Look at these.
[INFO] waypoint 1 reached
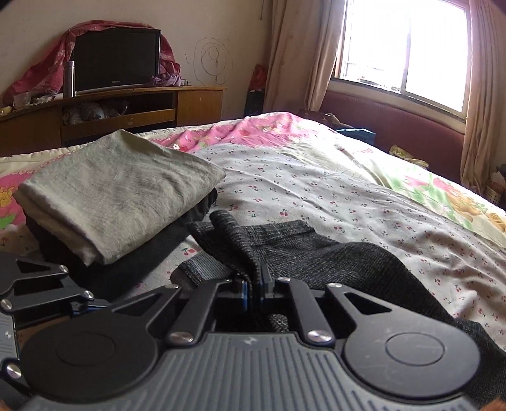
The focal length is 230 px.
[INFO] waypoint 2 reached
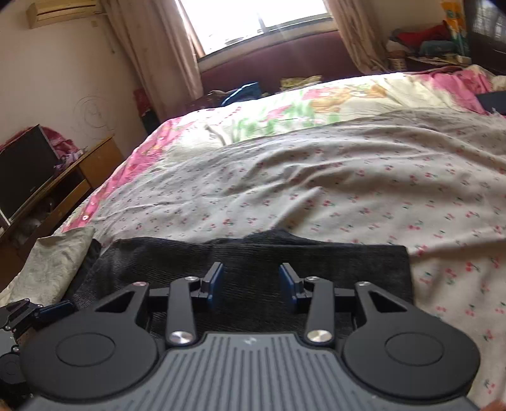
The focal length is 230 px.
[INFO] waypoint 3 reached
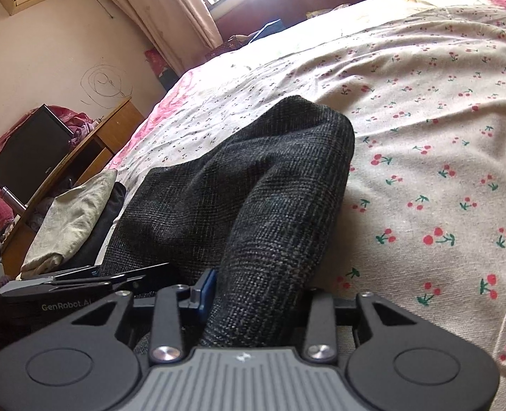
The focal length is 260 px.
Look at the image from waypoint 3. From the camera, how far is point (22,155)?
Somewhere near 3.7 ft.
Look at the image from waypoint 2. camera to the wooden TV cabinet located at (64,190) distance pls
About 3.6 ft.
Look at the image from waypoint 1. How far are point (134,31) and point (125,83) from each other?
Roughly 1.2 ft in a straight line.
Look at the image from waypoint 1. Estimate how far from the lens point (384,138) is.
About 5.6 ft.
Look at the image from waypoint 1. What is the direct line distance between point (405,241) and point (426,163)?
5.4 ft or so.
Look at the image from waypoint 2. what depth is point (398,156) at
Estimated at 1.1 ft.
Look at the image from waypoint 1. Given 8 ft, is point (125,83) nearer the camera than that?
Yes
